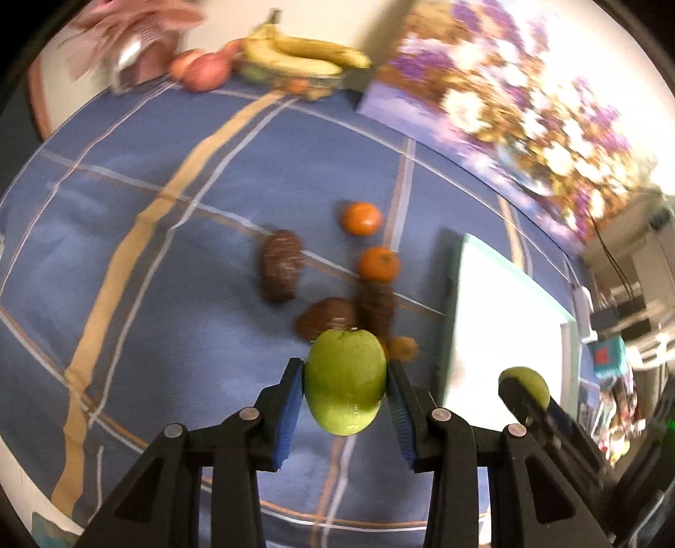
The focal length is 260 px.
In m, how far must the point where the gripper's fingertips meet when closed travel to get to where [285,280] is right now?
0.082

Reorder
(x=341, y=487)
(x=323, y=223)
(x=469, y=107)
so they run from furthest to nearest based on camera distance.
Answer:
(x=469, y=107)
(x=323, y=223)
(x=341, y=487)

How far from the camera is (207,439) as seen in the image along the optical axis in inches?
2.51

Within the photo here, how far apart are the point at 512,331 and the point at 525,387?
18.2cm

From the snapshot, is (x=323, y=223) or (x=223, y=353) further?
(x=323, y=223)

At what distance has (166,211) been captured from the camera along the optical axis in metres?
0.187

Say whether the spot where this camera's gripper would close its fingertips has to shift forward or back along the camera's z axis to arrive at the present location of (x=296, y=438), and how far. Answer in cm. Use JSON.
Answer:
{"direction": "forward", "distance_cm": 3.3}

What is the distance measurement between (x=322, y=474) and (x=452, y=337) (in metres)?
0.162

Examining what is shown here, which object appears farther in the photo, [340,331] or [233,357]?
[233,357]

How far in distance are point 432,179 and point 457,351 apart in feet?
0.765

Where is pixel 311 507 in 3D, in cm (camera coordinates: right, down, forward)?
(-2.2, 15.7, 14.5)

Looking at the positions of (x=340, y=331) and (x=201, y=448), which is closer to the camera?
(x=201, y=448)

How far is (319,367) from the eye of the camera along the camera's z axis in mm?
102

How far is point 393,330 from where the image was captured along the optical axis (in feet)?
0.721

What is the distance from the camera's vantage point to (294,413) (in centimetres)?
9.0

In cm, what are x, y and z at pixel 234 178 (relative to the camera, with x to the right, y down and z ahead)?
(-10.5, -11.5, 22.0)

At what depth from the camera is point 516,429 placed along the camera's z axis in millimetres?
60

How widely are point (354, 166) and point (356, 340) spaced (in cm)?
24.0

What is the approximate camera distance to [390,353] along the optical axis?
0.201m

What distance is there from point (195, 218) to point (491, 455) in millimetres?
250

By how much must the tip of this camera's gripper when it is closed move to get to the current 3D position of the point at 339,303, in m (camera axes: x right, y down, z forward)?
(-0.001, -0.029, 0.057)

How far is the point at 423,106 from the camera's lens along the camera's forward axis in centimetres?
30.4

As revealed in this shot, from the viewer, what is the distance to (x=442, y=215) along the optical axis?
0.294 meters

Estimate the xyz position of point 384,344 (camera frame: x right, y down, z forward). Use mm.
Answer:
(34, 38, 198)

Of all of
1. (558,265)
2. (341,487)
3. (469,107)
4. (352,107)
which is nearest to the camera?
(341,487)

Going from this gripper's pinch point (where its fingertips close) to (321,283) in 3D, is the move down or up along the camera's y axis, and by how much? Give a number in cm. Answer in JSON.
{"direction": "up", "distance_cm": 4.6}

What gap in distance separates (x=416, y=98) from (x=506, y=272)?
0.288m
